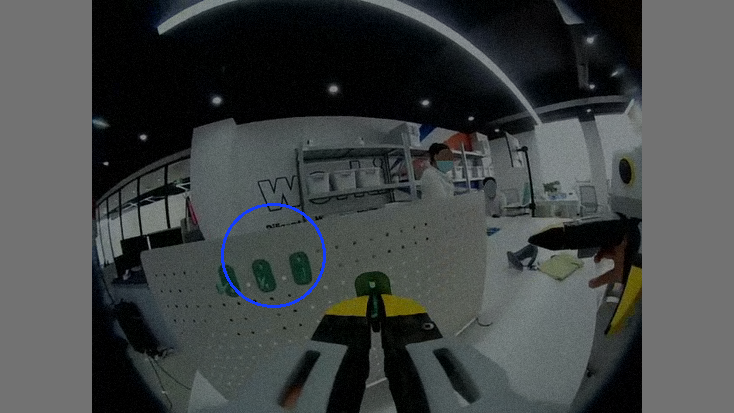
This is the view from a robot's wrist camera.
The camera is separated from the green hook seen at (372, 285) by twelve centimetres.
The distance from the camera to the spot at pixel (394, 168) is three hundred fifteen centimetres.
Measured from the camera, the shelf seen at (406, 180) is two hundred seventy-six centimetres away.
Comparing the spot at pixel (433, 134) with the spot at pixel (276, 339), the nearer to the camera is the spot at pixel (276, 339).
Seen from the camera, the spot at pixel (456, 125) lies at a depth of three hundred eighty-seven centimetres.
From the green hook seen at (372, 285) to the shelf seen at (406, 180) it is two hundred seventy-five centimetres.
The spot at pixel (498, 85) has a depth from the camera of two hundred twenty-two centimetres.
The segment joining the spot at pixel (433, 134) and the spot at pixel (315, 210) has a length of two hundred ninety-four centimetres.
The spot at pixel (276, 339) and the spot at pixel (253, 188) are two hundred fifty-four centimetres apart.
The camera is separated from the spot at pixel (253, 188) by two hundred sixteen centimetres.
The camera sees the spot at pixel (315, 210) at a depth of two hundred fifty-six centimetres.
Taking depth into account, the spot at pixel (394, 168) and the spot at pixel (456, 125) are two hundred thirty-seven centimetres apart.
